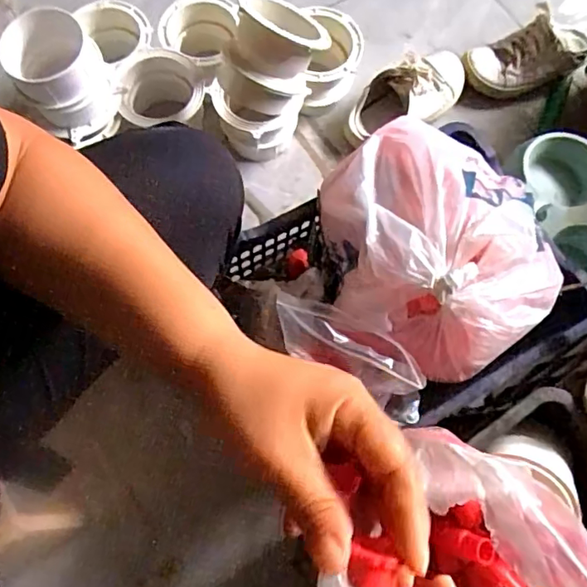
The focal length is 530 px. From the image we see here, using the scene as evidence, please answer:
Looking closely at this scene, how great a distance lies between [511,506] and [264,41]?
0.616m

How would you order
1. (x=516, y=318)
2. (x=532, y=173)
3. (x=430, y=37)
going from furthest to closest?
1. (x=430, y=37)
2. (x=532, y=173)
3. (x=516, y=318)

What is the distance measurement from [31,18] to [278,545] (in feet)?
2.635

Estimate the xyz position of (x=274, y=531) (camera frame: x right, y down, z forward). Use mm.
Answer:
(-28, 339, 778)

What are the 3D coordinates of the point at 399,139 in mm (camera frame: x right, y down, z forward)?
(124, -182, 628)

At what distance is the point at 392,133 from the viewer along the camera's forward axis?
25.28 inches

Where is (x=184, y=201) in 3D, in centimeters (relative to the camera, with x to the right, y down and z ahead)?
(-9.3, -7.9, 44.8)

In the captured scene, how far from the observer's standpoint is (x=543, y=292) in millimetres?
572

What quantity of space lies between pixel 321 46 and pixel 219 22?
23.3 centimetres

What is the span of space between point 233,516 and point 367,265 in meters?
0.449

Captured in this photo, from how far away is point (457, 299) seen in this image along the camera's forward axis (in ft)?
1.712

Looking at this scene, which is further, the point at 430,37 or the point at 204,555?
the point at 430,37

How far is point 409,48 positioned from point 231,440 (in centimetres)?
77.4

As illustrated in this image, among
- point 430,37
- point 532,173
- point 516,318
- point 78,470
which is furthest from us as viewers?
point 430,37

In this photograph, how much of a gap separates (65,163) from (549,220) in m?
0.724

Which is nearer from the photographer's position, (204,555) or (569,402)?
(569,402)

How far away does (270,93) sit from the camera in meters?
0.743

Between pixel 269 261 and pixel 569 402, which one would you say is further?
pixel 269 261

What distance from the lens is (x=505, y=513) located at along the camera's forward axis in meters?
0.342

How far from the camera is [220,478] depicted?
792 mm

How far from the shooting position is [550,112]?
96.7 centimetres

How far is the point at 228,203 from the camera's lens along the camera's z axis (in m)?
0.444

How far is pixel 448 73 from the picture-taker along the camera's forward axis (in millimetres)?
918
